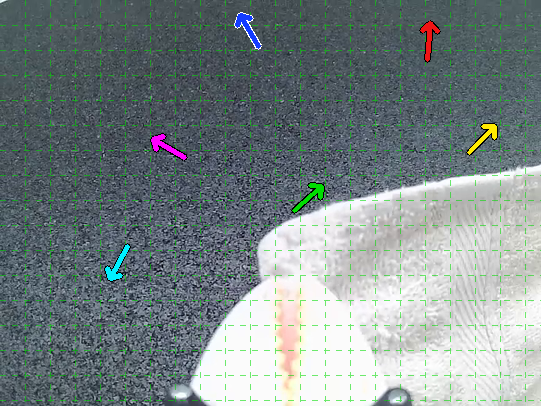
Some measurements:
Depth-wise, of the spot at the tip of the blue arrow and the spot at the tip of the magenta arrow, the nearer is the spot at the tip of the magenta arrow.
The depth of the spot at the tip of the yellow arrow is 29.8 cm.
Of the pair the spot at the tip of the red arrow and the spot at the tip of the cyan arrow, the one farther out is the spot at the tip of the red arrow.
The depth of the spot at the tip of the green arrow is 25.4 cm.
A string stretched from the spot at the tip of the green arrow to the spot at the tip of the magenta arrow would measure 10.6 cm.
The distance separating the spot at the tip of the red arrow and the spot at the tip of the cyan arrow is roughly 34.6 cm.
